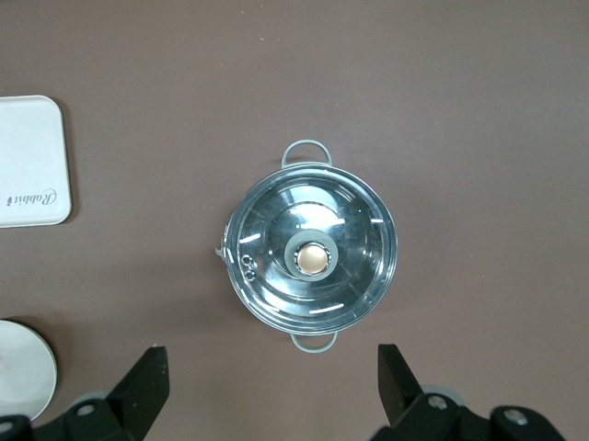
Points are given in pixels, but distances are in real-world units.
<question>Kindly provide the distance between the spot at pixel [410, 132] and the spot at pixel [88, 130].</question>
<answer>0.557 m.</answer>
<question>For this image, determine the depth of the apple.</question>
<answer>No apple in view, so I can't say.</answer>
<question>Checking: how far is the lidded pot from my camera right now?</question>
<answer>0.447 m.</answer>
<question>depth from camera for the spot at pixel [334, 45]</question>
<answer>0.604 m.</answer>
